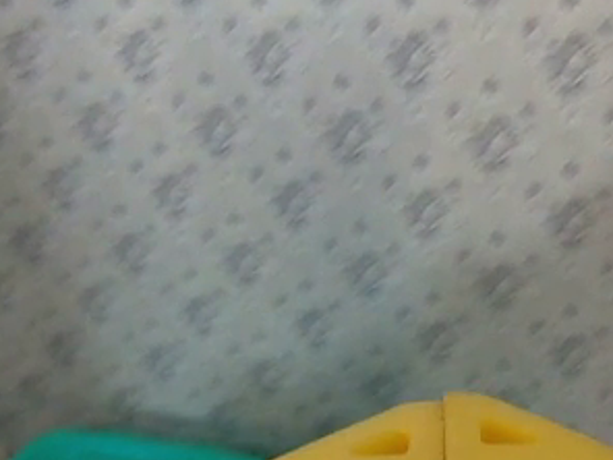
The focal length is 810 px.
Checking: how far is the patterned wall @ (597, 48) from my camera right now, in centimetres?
about 52.7 centimetres
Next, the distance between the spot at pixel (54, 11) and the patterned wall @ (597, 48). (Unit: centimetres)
about 43.8 centimetres
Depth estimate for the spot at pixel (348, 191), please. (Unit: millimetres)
about 667 millimetres
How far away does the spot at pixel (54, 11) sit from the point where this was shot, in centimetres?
about 68.4 centimetres
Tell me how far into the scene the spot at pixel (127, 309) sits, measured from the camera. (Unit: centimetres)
about 83.9 centimetres
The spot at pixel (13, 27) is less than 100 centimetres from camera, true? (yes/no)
yes
